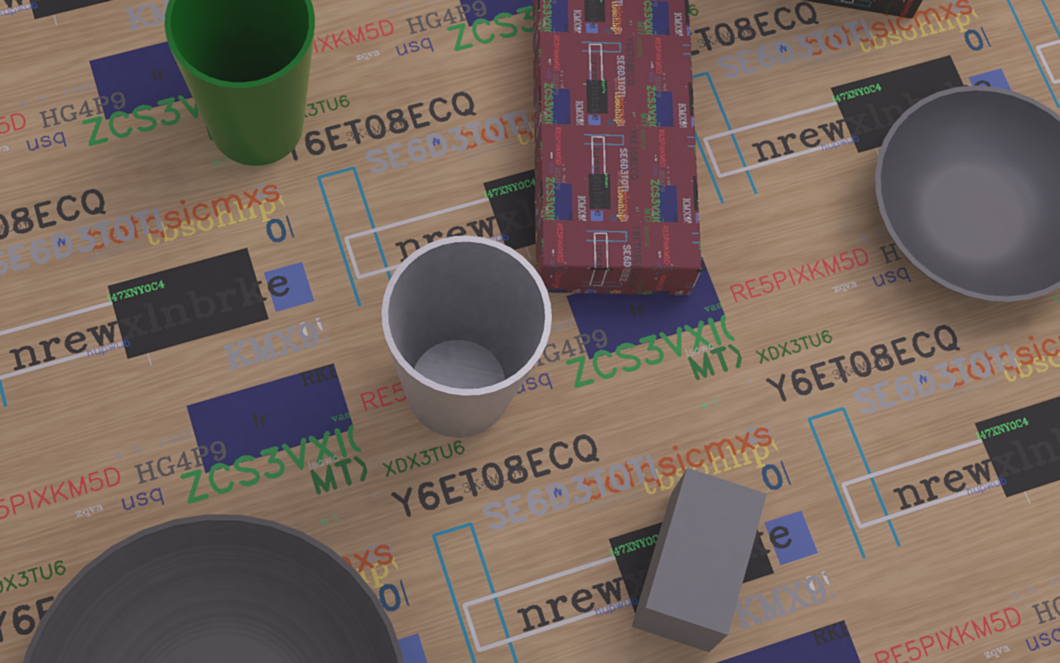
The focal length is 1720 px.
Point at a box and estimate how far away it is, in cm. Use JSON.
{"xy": [614, 147], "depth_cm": 93.5}
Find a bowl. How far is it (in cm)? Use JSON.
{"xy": [975, 191], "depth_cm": 98.3}
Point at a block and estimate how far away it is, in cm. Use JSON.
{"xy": [700, 560], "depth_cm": 84.8}
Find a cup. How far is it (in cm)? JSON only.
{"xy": [464, 331], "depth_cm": 91.8}
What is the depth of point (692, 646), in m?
0.884
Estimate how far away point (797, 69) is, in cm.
100.5
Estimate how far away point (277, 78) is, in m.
0.851
